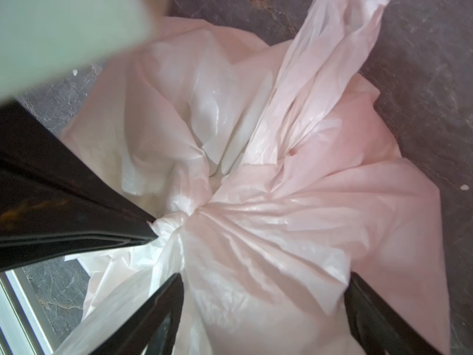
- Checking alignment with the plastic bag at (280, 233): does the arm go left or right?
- Right.
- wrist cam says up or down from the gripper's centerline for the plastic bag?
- Up.
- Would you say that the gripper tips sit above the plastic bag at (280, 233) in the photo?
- No.
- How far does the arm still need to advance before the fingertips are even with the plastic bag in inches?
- 0.3 inches.
